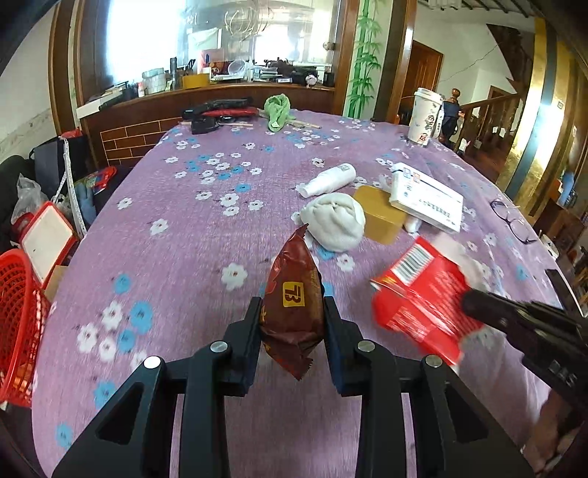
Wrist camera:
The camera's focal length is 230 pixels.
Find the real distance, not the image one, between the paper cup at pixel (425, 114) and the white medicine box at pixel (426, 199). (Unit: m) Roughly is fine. 0.49 m.
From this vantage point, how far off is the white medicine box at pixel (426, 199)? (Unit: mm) 226 mm.
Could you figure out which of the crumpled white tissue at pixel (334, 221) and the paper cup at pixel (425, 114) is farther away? The paper cup.
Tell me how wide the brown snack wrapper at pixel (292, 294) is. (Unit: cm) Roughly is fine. 3 cm.
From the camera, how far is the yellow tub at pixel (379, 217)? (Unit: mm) 221 mm.
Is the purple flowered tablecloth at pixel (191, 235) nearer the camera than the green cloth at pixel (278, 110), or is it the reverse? The purple flowered tablecloth.
